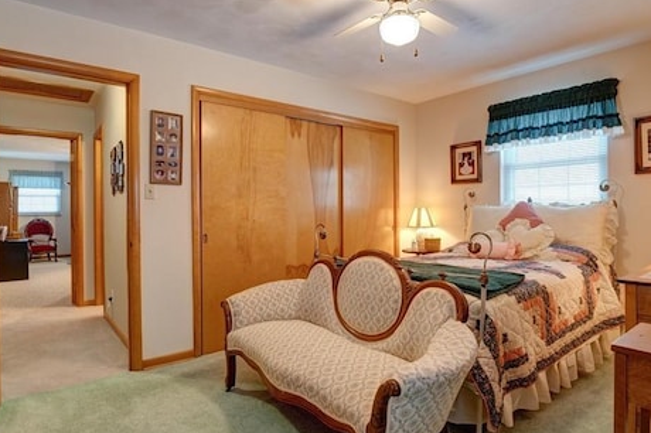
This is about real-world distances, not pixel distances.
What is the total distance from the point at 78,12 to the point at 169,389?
256cm

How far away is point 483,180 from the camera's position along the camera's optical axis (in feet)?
13.7

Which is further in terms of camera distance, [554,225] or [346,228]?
[346,228]

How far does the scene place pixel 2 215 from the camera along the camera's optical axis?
9.27 meters

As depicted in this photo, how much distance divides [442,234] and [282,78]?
251 cm

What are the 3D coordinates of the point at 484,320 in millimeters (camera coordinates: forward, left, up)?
(1923, -783, -505)

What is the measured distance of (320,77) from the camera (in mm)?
3967

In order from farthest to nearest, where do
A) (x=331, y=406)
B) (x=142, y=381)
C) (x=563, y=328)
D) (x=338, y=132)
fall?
(x=338, y=132), (x=142, y=381), (x=563, y=328), (x=331, y=406)

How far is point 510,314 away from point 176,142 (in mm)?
2627

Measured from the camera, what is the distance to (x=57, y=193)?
1044cm

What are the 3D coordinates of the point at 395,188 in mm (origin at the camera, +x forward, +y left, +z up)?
(4753, -859, 339)

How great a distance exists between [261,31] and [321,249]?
214 centimetres

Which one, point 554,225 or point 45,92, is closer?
point 554,225

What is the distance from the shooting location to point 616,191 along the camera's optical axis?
10.6 feet

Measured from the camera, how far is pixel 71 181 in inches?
209

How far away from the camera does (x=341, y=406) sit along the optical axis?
5.41 feet

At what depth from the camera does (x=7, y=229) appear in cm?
847

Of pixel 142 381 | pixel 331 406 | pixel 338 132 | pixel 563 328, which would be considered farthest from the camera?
pixel 338 132

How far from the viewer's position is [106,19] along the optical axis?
9.15 ft

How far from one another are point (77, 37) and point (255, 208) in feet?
5.83

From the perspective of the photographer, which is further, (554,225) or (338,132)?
(338,132)

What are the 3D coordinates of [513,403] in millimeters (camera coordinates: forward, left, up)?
(2090, -998, -988)

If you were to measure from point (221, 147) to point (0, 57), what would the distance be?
4.83 feet
